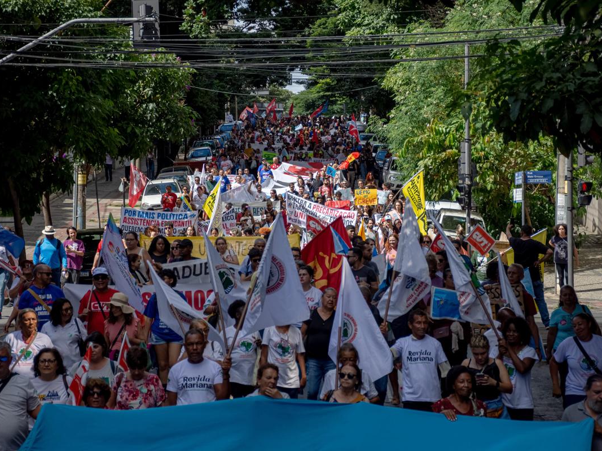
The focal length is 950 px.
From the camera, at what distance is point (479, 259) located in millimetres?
21266

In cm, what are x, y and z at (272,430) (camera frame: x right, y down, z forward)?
(-21, 152, 706)

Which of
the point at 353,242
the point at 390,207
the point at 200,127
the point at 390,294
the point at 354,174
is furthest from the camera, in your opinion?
the point at 200,127

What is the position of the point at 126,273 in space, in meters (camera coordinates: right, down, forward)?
(-1.99, 0.54, 10.89)

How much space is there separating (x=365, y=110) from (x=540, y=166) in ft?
145

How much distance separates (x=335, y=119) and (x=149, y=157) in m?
24.5

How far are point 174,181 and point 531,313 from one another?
26.0 m

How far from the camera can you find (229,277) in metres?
12.3

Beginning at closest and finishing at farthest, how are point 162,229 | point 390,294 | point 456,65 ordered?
1. point 390,294
2. point 162,229
3. point 456,65

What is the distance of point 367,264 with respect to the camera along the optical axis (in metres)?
12.8

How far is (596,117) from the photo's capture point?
826 cm

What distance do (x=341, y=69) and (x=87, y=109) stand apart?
39.0m

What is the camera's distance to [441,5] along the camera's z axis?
38.6 m

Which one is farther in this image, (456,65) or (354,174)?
(354,174)

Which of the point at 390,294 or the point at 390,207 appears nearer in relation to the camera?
the point at 390,294

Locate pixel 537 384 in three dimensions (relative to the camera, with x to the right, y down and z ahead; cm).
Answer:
(299, 202, 1208)

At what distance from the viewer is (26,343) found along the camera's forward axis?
8.59 metres

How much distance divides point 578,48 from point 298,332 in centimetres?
391

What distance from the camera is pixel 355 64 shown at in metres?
55.6

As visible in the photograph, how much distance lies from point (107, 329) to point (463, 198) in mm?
16313

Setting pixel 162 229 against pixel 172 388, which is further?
pixel 162 229

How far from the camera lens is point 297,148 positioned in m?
52.6

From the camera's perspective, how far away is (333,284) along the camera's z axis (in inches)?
515
